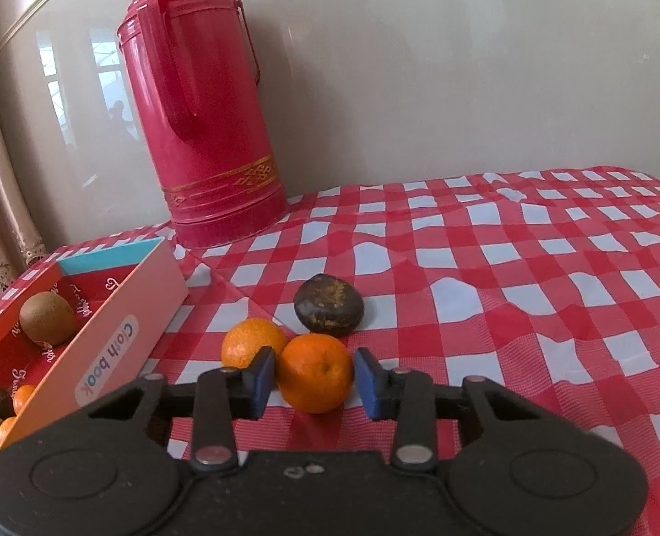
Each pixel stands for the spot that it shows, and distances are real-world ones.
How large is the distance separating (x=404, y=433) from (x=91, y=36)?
0.672m

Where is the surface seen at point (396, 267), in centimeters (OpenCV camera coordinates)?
(4.9, -0.1, 25.2)

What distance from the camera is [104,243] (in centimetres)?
47.6

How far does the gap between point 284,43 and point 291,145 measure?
14.6 cm

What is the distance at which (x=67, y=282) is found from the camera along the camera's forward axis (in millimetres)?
292

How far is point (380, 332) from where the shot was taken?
20.2cm

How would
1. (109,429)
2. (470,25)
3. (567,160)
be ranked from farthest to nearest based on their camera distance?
(567,160) → (470,25) → (109,429)

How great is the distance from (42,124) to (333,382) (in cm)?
73.6

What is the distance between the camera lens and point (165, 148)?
316mm

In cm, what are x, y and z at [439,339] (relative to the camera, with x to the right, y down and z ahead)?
(6.3, 4.1, 18.6)

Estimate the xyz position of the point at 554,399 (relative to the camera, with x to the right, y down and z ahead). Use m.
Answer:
(0.111, 0.063, 0.131)

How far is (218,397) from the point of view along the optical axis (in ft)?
0.253

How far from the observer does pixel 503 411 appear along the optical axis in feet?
0.246

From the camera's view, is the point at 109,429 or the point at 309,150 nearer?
the point at 109,429

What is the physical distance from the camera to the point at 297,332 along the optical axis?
215 millimetres

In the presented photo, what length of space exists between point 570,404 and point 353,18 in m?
0.454

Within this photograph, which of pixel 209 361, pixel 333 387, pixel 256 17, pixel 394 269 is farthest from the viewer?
pixel 256 17

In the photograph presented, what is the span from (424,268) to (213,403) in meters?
0.197

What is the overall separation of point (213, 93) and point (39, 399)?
11.96 inches

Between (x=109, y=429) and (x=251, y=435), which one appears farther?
(x=251, y=435)

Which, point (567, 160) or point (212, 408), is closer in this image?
point (212, 408)

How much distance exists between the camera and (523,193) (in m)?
0.340

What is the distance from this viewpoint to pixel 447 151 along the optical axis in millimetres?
425
